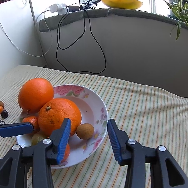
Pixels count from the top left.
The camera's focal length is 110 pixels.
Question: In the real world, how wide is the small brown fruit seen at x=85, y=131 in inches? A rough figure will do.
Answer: ~1 in

